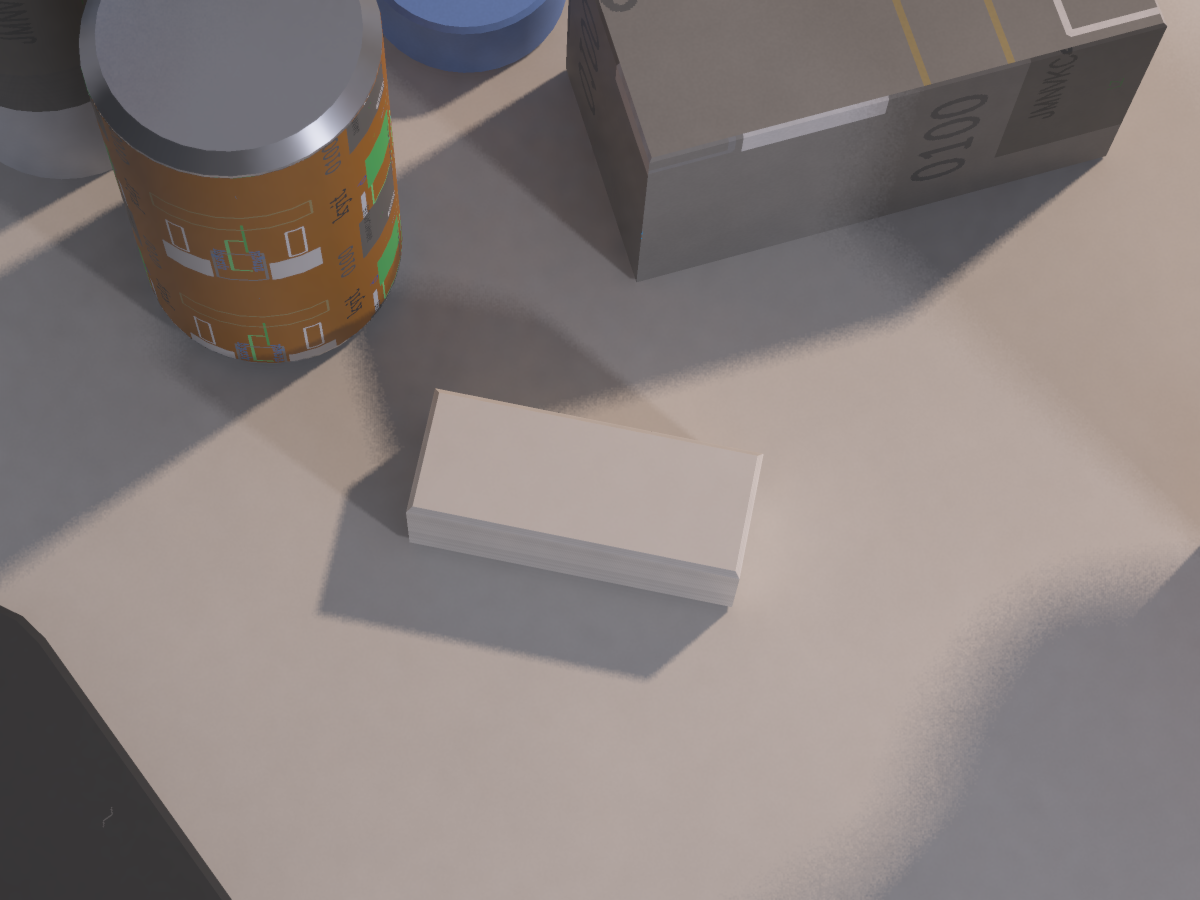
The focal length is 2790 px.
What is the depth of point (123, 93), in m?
0.600
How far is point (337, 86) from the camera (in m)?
0.602
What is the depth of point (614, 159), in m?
0.700
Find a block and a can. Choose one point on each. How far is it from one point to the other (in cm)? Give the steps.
Block: at (583, 497), depth ~ 67.2 cm
Can: at (252, 164), depth ~ 59.8 cm
Offset across the image ~ 10.1 cm
Depth offset = 67.2 - 59.8 = 7.4 cm
Distance = sqrt(offset across the image**2 + depth offset**2) = sqrt(10.1**2 + 7.4**2) = 12.5 cm
